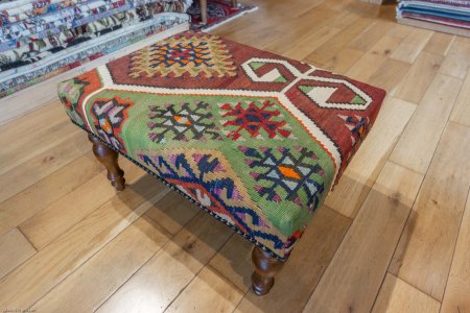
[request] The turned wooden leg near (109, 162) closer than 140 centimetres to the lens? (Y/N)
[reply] Y
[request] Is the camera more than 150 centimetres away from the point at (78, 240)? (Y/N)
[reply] N
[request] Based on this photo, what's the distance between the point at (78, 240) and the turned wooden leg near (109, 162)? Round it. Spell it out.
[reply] Nineteen centimetres
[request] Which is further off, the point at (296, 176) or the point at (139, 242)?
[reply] The point at (139, 242)
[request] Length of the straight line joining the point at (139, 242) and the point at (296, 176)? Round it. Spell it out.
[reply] Forty-four centimetres
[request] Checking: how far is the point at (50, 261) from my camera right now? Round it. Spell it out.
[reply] Eighty-nine centimetres
